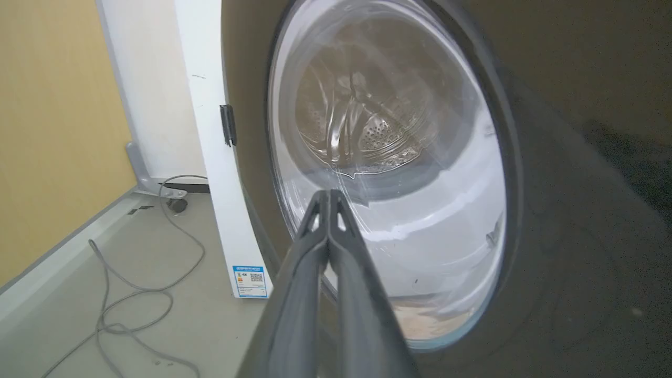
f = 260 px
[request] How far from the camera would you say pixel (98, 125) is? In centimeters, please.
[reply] 82.0 cm
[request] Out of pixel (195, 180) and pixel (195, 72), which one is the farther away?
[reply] Pixel (195, 180)
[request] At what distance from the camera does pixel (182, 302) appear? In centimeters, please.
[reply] 65.9 cm
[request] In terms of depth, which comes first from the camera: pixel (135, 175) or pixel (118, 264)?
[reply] Pixel (118, 264)
